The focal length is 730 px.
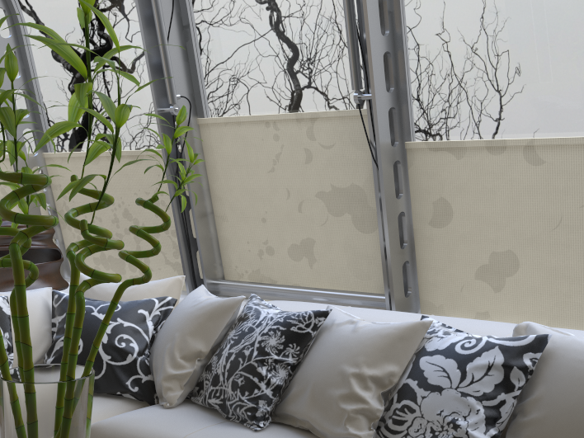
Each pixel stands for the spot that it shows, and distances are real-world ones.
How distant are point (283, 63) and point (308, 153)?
557 mm

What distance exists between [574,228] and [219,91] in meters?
2.35

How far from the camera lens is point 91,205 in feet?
5.82

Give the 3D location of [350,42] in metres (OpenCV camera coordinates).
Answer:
(0.30, -0.92, 3.85)

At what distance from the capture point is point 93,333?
324 cm

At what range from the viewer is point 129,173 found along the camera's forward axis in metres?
5.32

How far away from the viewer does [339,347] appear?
2.76 meters

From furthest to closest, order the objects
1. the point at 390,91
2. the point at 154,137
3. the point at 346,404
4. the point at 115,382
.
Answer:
the point at 154,137, the point at 390,91, the point at 115,382, the point at 346,404

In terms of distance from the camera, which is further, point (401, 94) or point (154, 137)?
point (154, 137)

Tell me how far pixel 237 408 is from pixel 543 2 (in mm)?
2404

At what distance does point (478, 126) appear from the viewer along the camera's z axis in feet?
12.8

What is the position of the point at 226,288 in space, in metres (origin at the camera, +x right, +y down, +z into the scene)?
(-0.45, 0.47, 4.99)

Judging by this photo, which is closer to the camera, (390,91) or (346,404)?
(346,404)

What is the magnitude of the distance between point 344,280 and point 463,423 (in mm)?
2240

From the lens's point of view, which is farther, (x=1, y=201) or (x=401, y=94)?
(x=401, y=94)

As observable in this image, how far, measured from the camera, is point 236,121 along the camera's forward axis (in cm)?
465

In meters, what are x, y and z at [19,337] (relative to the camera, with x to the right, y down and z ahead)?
(-0.62, 0.27, 1.66)

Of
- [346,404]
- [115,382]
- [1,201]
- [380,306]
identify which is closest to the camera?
[1,201]

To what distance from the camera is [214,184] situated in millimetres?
4912

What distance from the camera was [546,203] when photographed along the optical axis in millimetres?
3739

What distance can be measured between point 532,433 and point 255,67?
2.94 metres

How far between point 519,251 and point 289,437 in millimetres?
1842

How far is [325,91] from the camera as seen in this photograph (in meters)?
4.34
